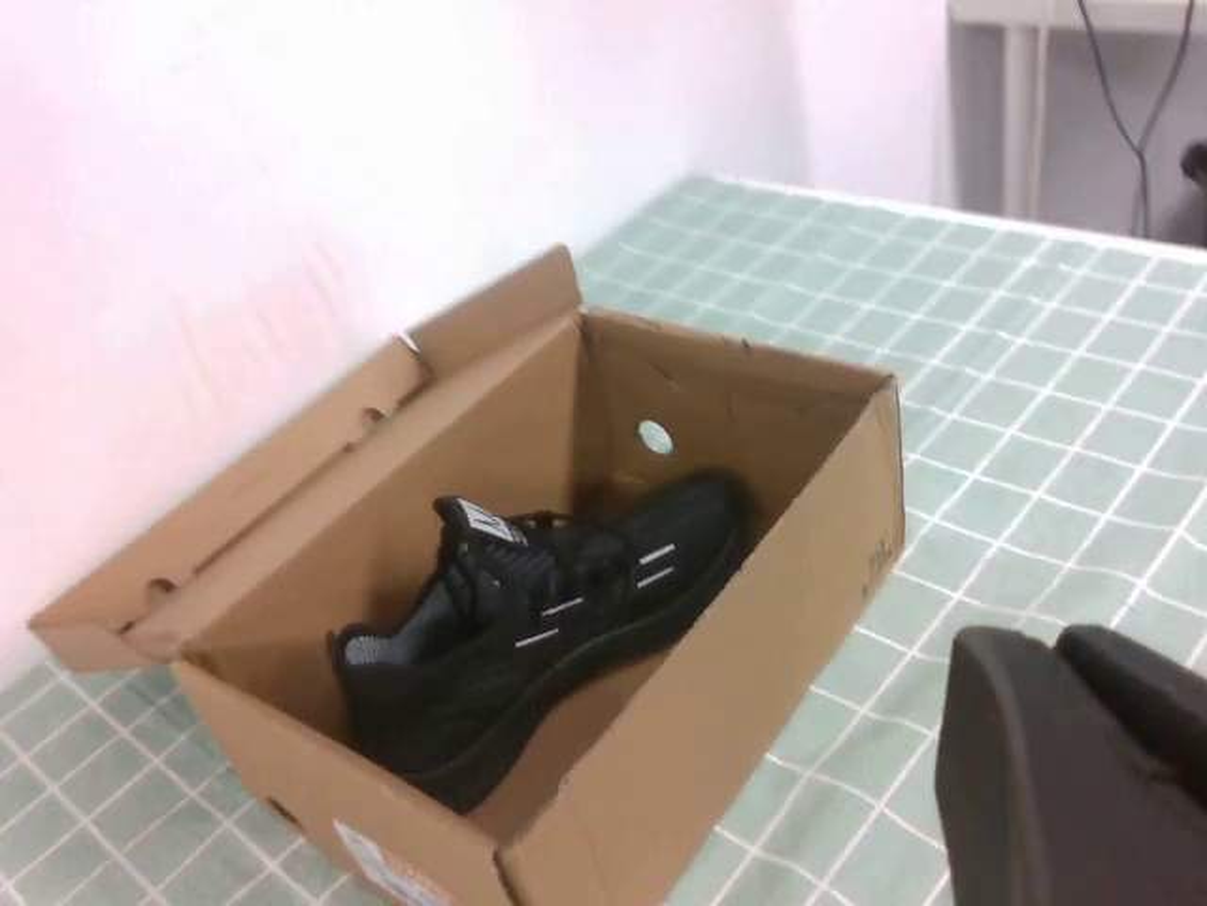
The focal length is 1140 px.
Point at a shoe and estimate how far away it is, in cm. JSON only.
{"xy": [549, 604], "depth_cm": 57.5}
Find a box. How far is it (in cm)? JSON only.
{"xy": [755, 644], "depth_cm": 52.2}
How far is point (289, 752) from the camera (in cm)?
48.7
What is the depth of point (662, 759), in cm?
48.0
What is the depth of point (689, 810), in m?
0.513
